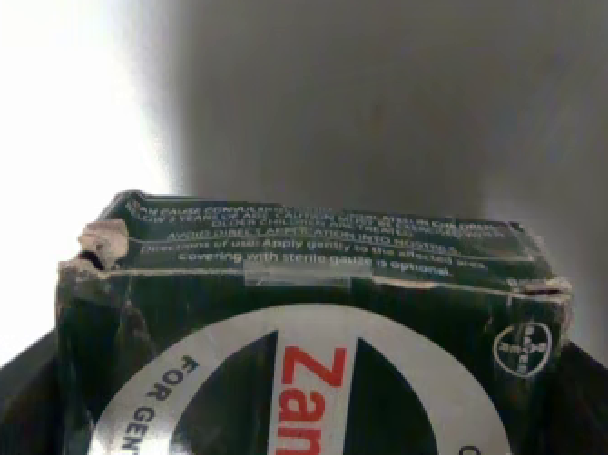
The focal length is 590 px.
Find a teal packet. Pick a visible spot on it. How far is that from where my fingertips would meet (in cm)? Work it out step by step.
Where the fingertips would meet: pixel (282, 351), depth ≈ 9.5 cm
Teal packet: pixel (294, 338), depth ≈ 7.0 cm
Ahead = object depth − fingertip depth = 7.0 − 9.5 = -2.5 cm
Right of the fingertips ≈ 0.2 cm
Down from the fingertips ≈ -1.0 cm
Distance = √(ahead² + right² + down²) = √((-2.5)² + 0.2² + (-1.0)²) = 2.7 cm
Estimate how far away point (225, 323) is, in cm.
6.9
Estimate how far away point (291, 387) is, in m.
0.07
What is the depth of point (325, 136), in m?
0.13
